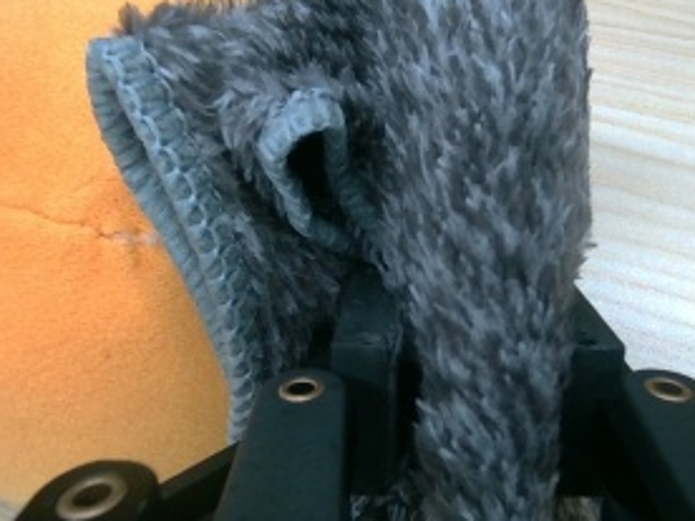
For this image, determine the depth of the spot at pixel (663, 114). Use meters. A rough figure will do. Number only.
0.19
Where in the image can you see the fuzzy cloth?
(467, 217)
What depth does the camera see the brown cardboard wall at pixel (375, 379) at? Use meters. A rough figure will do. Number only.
not visible
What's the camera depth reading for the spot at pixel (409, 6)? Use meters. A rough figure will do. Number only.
0.07
